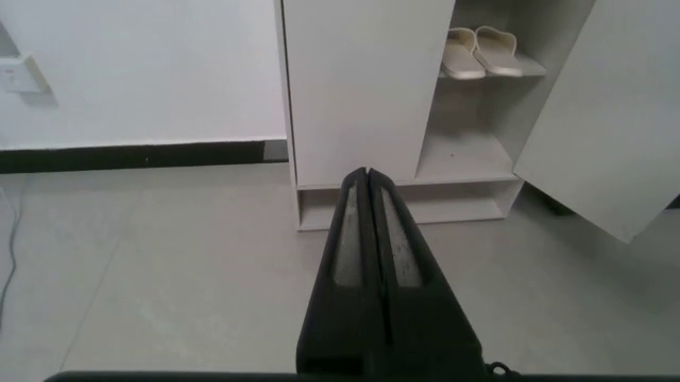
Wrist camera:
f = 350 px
Find a grey floor. Give the pixel, then the depth in meters. -> (159, 277), 0.680m
